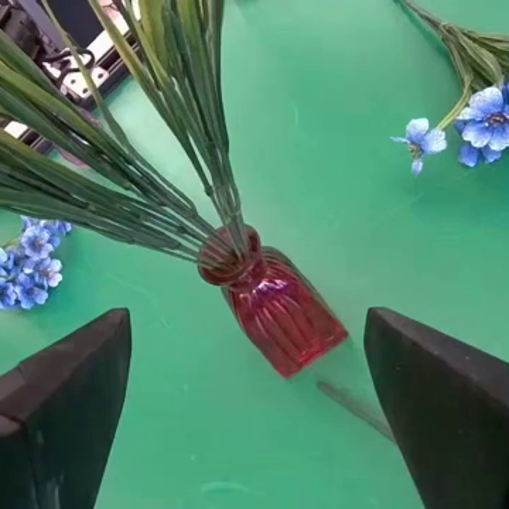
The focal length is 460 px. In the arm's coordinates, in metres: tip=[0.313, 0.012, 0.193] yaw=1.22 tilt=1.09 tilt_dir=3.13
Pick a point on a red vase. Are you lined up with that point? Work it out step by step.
Red vase: at (279, 311)
Going straight down, the gripper lands at: (420, 469)
Error right in the picture ≈ -0.045 m
Error up in the picture ≈ 0.077 m
Picture right, in the arm's axes = (cos(yaw), sin(yaw)) = (cos(1.22), sin(1.22)) = (0.344, 0.939)
Picture up, in the arm's axes = (-sin(yaw), cos(yaw)) = (-0.939, 0.344)
Move = error right · picture right + error up · picture up = -0.045 · (0.344, 0.939) + 0.077 · (-0.939, 0.344) = (-0.088, -0.016) m
Target = tip + move = (0.313, 0.012) + (-0.088, -0.016) = (0.225, -0.004) m
Length of the move = √((-0.088)² + (-0.016)²) = 0.089 m
Lined up (within 0.02 m)? 0.089 ≥ 0.02, so no
